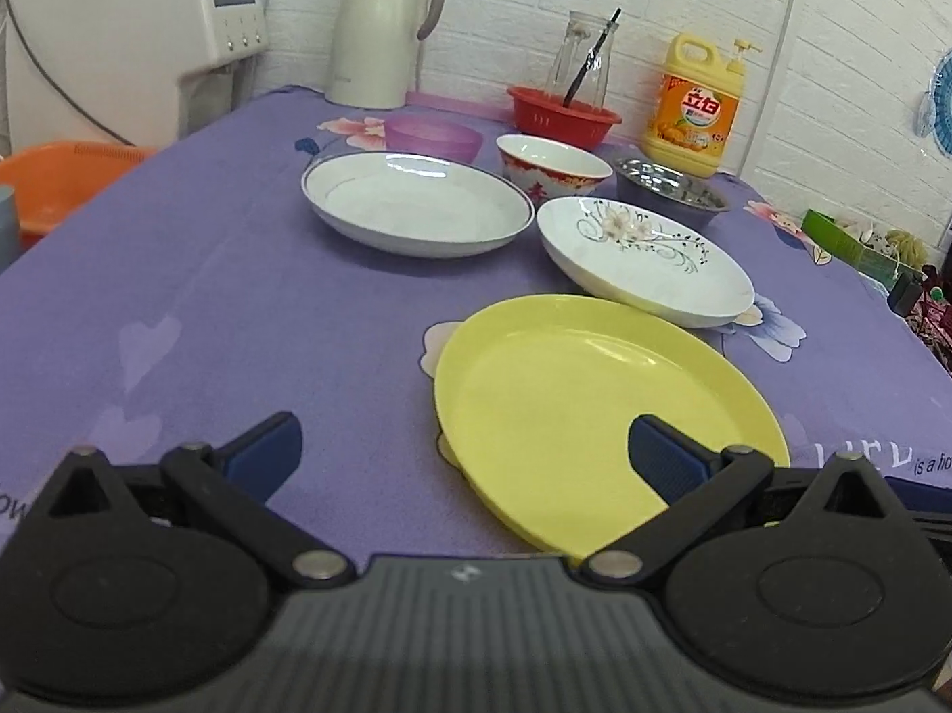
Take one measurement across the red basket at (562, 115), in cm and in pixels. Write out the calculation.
Real size ≈ 15.0 cm
Edge pixels: (512, 106), (607, 134)
Size in the image = √((607 − 512)² + (134 − 106)²) = 99 px
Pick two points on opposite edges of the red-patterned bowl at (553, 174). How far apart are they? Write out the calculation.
Real size ≈ 9.2 cm
Edge pixels: (500, 157), (597, 187)
Size in the image = √((597 − 500)² + (187 − 157)²) = 102 px
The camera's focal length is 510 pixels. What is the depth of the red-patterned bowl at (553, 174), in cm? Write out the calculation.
Depth = focal length × real size ÷ size in the image = 510 × 9.2 ÷ 102 = 46.0 cm
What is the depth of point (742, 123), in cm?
87.1
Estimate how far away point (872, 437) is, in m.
0.256
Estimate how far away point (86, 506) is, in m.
0.068
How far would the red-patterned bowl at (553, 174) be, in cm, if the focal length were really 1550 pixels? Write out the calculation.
Depth = focal length × real size ÷ size in the image = 1550 × 9.2 ÷ 102 = 139.8 cm
